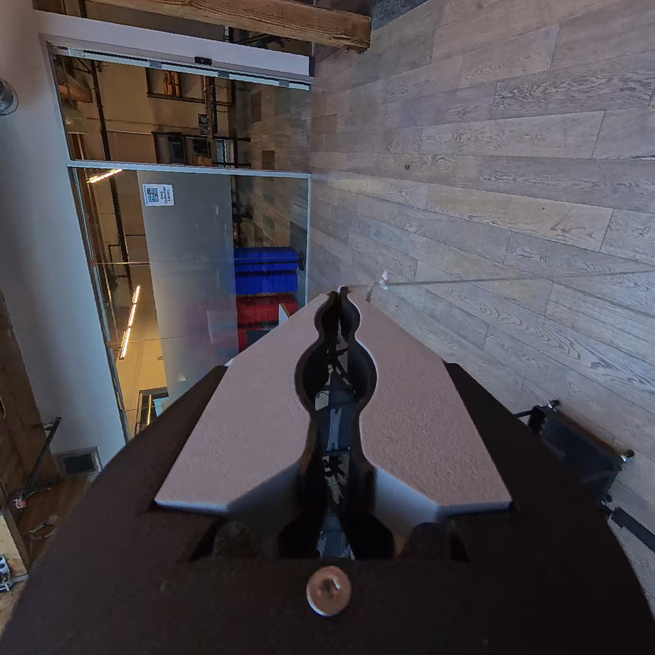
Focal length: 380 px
Camera-to-pixel (573,104) range (meters)? Leave out the unit. -> 1.47
Between pixel (18,9) and pixel (444,476), how far is it (meters)? Leave out the unit. -> 4.70
How far is pixel (444,476) from where the picture was taken (meters)? Leave out the unit. -> 0.07
For my depth test, please say which of pixel (637,453) and pixel (370,434) is the farther object. -> pixel (637,453)
Is pixel (527,298) nearer to the point the photo was taken from than pixel (48,4)? -> Yes.
